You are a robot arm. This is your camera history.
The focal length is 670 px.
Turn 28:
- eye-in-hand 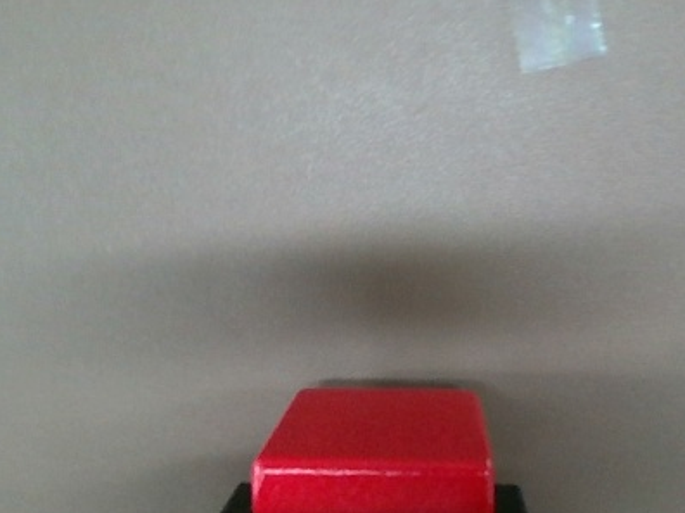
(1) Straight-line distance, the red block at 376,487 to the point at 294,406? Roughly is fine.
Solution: about 40 mm
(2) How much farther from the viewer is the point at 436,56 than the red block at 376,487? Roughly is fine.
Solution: about 48 mm
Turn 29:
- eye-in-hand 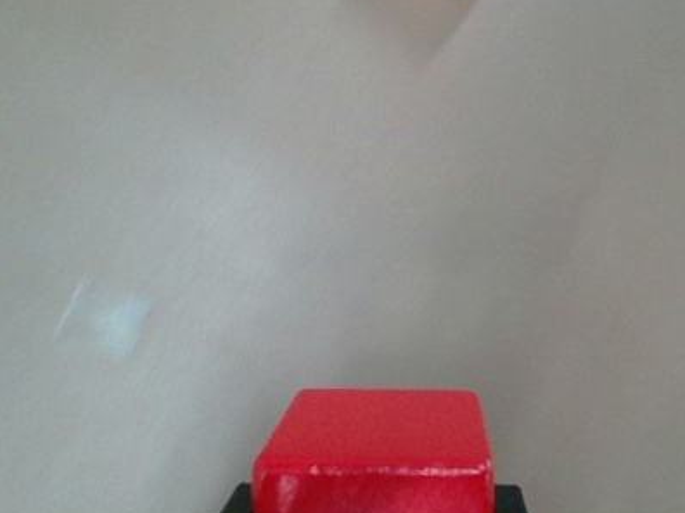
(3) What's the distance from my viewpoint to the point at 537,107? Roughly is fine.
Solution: about 316 mm
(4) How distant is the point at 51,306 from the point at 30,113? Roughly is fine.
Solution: about 81 mm
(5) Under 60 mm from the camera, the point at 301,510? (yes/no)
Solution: no
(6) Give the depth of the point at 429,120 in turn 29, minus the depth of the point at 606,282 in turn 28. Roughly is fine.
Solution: 129 mm
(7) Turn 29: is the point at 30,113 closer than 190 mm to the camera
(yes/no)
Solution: no
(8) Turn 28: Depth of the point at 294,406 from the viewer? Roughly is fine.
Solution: about 167 mm
